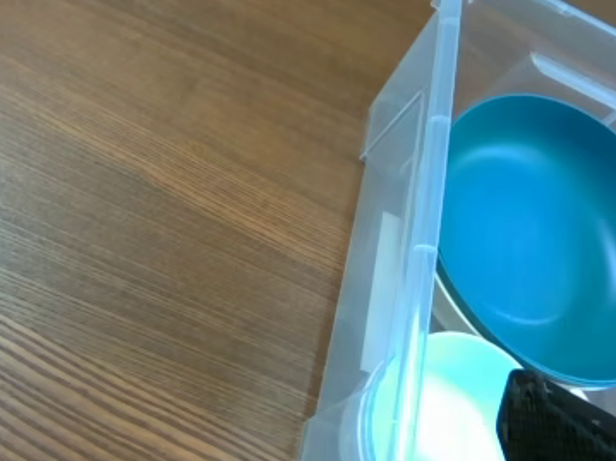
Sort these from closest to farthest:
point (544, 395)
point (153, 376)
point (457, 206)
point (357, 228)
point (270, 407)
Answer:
point (544, 395)
point (153, 376)
point (270, 407)
point (357, 228)
point (457, 206)

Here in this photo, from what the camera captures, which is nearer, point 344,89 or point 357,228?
point 357,228

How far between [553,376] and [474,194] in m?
0.144

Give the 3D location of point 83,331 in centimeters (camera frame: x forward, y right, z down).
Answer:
(31.3, -13.1, 5.9)

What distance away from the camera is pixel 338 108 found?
0.464m

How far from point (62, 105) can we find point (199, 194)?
0.113 metres

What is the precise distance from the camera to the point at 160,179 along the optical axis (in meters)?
0.371

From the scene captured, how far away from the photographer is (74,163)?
35.0 cm

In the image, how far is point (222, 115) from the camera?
41.3 cm

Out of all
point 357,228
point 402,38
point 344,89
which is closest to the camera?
point 357,228

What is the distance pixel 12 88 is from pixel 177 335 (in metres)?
0.201

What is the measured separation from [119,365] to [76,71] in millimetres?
211

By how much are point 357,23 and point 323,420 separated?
355mm

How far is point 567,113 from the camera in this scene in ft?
1.428

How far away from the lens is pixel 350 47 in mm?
500

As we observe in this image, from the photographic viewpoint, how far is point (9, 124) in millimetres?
341

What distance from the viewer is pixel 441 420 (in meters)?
0.378

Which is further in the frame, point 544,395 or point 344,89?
point 344,89

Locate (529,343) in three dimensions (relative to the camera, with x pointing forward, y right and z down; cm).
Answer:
(40.9, 15.0, 7.7)

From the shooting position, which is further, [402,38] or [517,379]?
[402,38]

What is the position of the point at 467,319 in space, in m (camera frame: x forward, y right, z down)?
(0.356, 0.095, 0.053)

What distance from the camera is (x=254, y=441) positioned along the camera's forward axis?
1.085 ft

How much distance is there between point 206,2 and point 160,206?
199 mm
